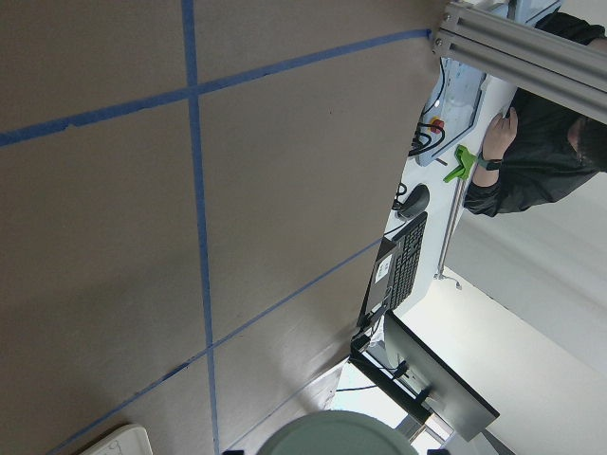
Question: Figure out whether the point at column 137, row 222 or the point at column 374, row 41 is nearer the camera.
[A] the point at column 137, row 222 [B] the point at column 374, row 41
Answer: [A]

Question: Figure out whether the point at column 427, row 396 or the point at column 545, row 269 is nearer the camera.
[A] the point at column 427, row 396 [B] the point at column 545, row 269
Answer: [A]

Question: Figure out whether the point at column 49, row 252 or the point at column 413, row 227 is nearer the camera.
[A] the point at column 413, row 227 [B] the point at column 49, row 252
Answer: [B]

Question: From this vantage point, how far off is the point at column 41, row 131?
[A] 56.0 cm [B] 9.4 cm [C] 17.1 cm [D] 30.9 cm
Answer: [D]

